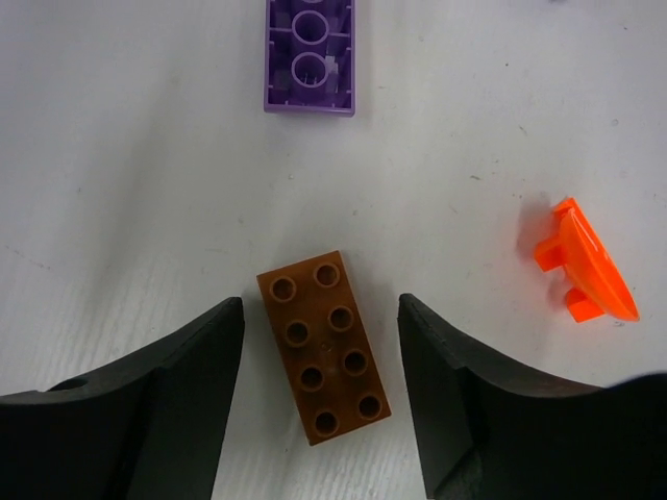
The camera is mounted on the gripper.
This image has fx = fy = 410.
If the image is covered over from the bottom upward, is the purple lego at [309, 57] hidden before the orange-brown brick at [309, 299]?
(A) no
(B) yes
A
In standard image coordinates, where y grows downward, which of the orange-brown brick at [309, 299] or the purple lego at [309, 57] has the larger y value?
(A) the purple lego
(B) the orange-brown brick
B
